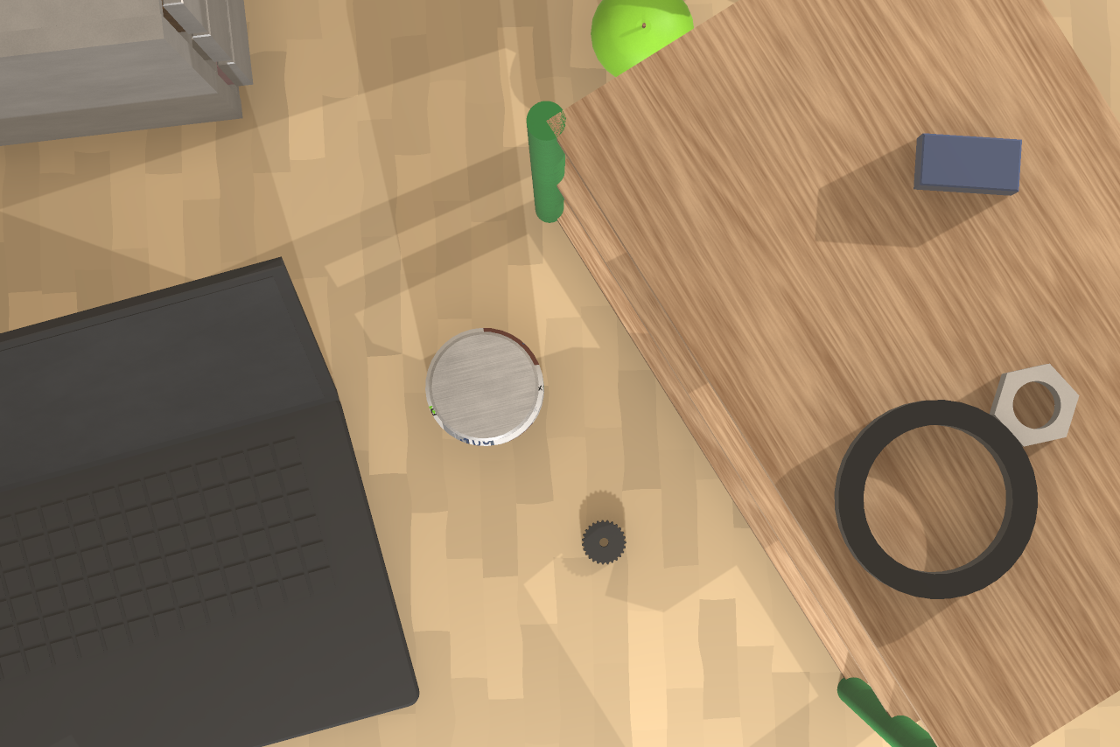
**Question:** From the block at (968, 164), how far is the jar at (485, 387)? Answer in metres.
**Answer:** about 0.59 meters

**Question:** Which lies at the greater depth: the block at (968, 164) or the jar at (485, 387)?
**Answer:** the jar

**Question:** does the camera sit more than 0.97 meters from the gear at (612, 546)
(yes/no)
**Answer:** yes

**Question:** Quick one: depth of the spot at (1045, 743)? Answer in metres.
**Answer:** about 2.25 meters

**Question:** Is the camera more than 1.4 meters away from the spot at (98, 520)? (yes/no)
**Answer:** yes

